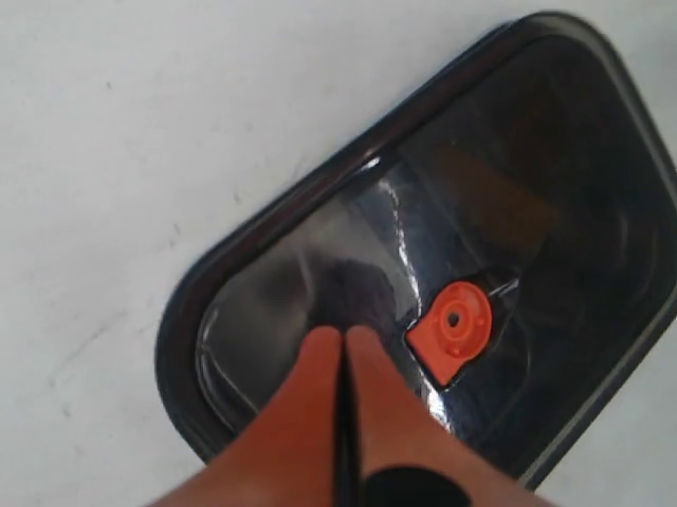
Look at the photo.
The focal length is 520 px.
What's the camera's distance to the point at (47,278)? Reply in plain English.

Depth: 0.199 meters.

Calculate the distance from the point at (109,353) to the point at (404,338). Reply in plain English.

~0.135 meters

How far into the scene is the point at (143,406), counting from the camera? Reply in plain English.

About 0.215 meters from the camera.

Which one's nearer, the point at (109,353) or the point at (404,338)? Reply in plain English.

Going with the point at (109,353).

I want to know how far the point at (253,201) is from the camera. Reply in plain English.

The point at (253,201) sits about 0.233 meters away.

How far away from the viewer does the point at (264,42) sit? Reply in plain English.

Around 0.234 meters.

